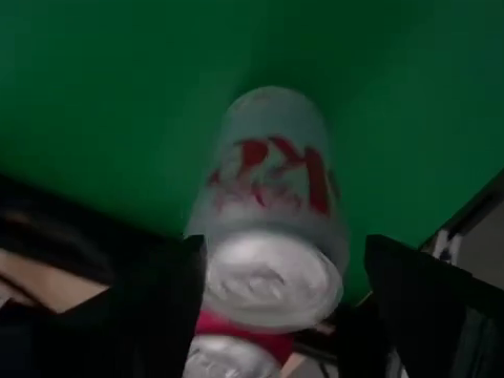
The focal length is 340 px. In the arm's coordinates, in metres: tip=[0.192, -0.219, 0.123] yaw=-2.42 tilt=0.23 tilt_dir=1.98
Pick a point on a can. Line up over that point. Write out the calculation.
Can: at (265, 213)
Spot straight below the gripper: (283, 246)
Offset right in the picture ~ -0.007 m
Offset up in the picture ~ 0.007 m
Picture right, in the arm's axes = (cos(yaw), sin(yaw)) = (cos(-2.42), sin(-2.42)) = (-0.751, -0.661)
Picture up, in the arm's axes = (-sin(yaw), cos(yaw)) = (0.661, -0.751)
Move = offset right * picture right + offset up * picture up = -0.007 * (-0.751, -0.661) + 0.007 * (0.661, -0.751) = (0.010, -0.001) m
Target = tip + move = (0.192, -0.219) + (0.010, -0.001) = (0.202, -0.220) m
Distance to move = sqrt(0.010**2 + (-0.001)**2) = 0.010 m
Lined up before moving (within 0.02 m)? 0.010 < 0.02, so yes
